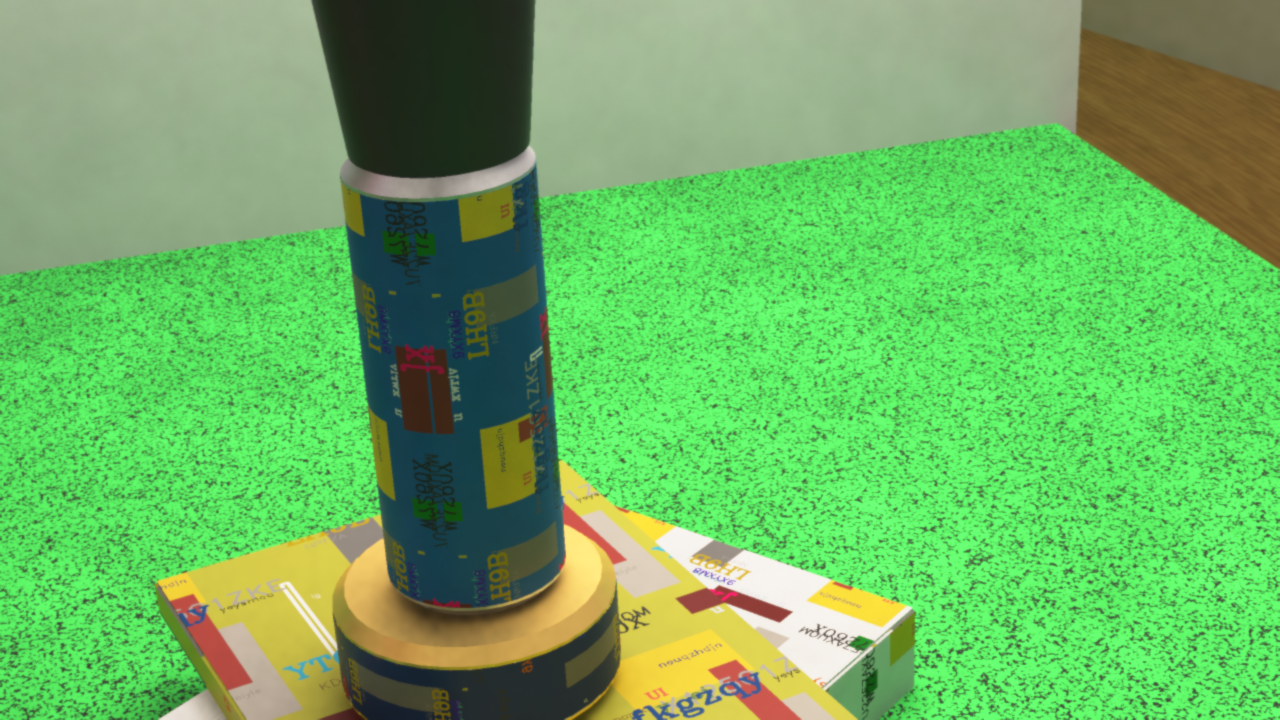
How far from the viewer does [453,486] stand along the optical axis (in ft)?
1.831

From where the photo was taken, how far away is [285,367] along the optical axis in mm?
924

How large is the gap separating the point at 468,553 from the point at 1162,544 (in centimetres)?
30.1

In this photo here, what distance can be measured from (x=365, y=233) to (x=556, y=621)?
0.126 meters

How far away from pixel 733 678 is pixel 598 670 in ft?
0.145

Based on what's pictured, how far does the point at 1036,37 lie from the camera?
45.28 inches

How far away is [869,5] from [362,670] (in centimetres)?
64.0

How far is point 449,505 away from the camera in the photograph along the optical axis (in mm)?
561

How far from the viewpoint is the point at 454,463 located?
555 millimetres

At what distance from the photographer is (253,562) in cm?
68.3

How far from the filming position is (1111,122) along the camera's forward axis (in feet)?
12.547

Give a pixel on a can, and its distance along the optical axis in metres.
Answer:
[458,382], 0.545 metres

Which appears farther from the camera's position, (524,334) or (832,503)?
(832,503)

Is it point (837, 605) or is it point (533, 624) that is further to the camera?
point (837, 605)

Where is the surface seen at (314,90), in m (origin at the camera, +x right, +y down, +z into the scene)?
(-0.170, -0.140, 1.049)

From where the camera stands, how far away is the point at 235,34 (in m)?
1.026

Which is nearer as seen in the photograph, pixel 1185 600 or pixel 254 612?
pixel 254 612

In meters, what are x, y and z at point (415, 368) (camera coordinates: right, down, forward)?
(-0.061, 0.002, 0.544)
